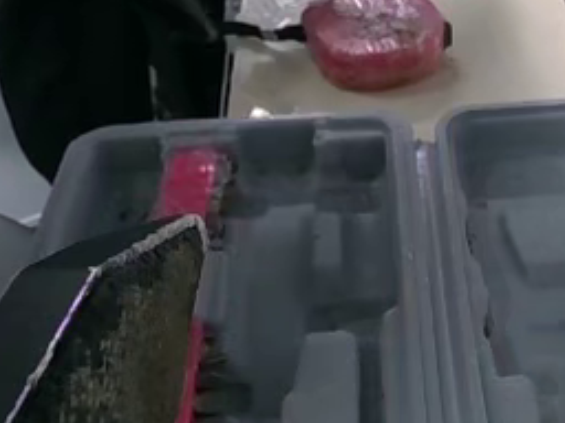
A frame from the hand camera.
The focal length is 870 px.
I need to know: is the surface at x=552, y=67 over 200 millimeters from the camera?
Yes.
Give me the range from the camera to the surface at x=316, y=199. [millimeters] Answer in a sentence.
Relative to the camera, the surface at x=316, y=199 sits at a depth of 310 millimeters.
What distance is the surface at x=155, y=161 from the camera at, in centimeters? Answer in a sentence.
Measured from the camera, the surface at x=155, y=161 is 31.7 centimeters away.
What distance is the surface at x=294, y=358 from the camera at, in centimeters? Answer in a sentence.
The surface at x=294, y=358 is at a depth of 26.2 centimeters.
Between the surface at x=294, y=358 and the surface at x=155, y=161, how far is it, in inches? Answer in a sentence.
A straight line from the surface at x=155, y=161 to the surface at x=294, y=358 would be 3.7 inches long.
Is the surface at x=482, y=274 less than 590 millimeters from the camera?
Yes.
